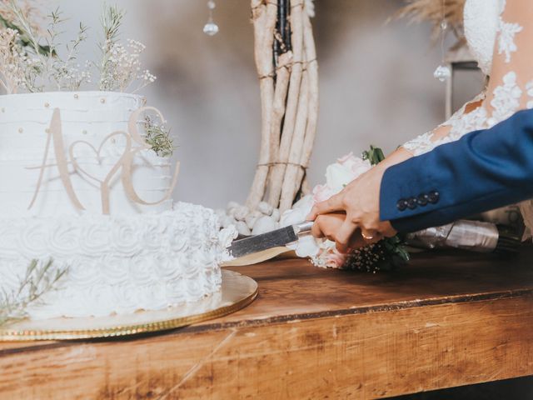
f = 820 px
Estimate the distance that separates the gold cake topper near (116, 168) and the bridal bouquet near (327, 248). Straight line: 0.369 meters.
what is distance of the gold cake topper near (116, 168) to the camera Roughly 0.873 meters.
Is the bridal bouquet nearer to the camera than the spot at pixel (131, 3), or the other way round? The closer one is the bridal bouquet.
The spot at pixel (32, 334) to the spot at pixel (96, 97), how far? Just about 0.267 meters.
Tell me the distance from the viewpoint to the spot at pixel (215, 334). Maybe 0.845 meters.
